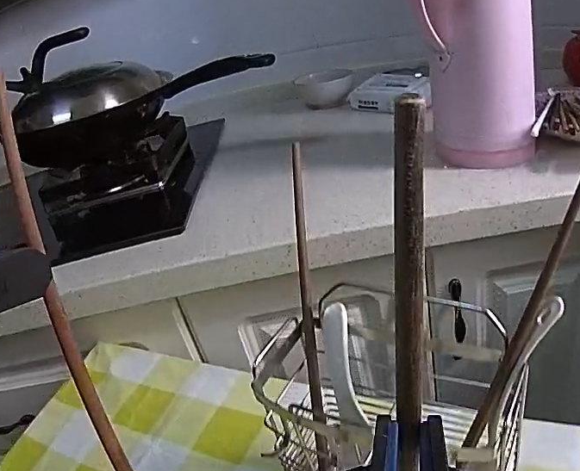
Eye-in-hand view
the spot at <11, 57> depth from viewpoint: 1.029 m.
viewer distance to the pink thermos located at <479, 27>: 0.538 m.
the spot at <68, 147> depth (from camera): 0.734 m.
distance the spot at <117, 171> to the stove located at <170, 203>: 0.128 m.
